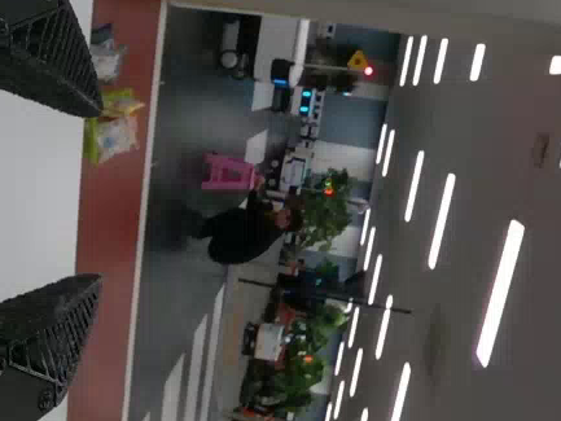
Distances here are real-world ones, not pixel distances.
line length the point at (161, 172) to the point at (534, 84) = 3.162 m
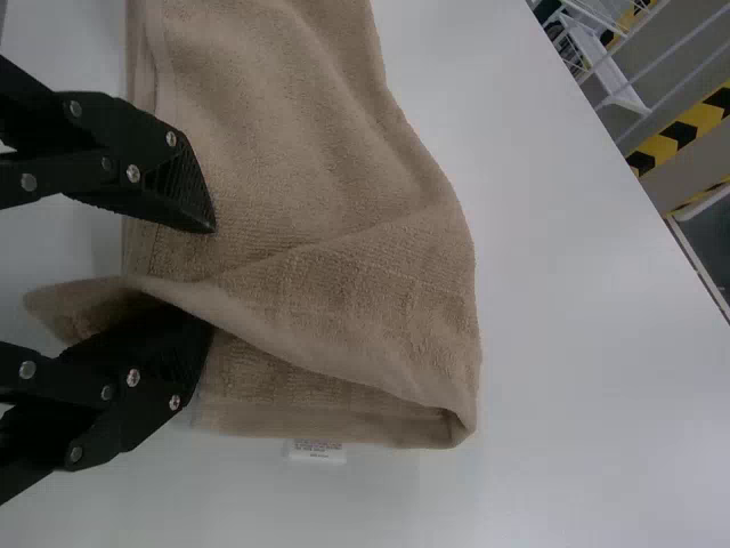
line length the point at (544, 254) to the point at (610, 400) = 0.119 m
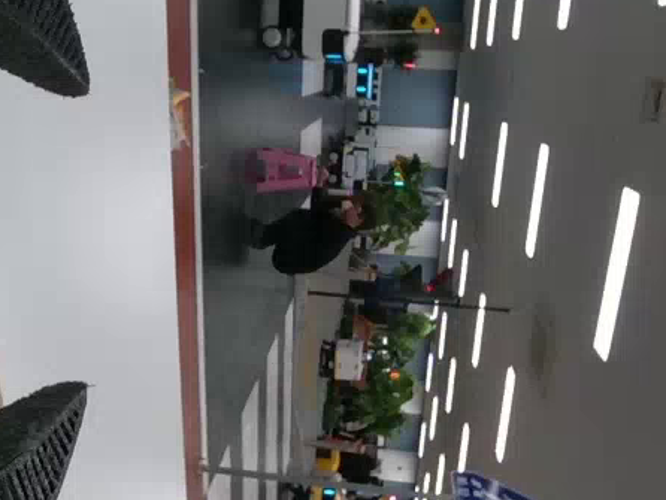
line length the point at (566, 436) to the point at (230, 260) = 3.353 m
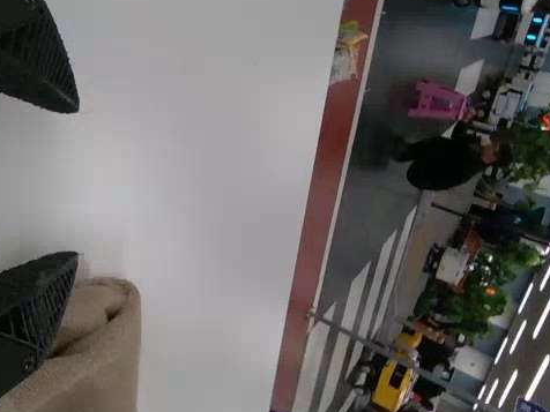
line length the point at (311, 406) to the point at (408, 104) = 3.543 m
